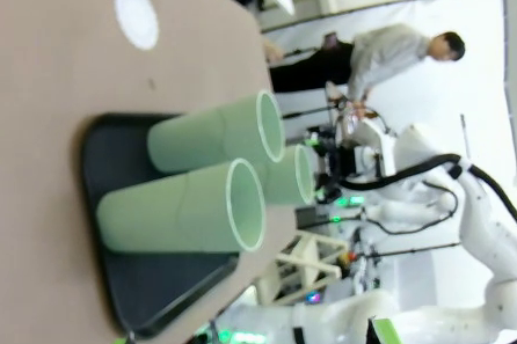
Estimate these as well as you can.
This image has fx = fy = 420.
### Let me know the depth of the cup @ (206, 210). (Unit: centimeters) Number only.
36.4

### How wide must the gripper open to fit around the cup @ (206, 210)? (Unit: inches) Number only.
2.9

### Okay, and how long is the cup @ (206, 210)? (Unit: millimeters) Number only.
172

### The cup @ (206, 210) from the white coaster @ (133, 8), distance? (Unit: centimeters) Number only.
34.2

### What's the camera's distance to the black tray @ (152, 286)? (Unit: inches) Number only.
19.9

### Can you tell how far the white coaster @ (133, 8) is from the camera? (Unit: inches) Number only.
21.6

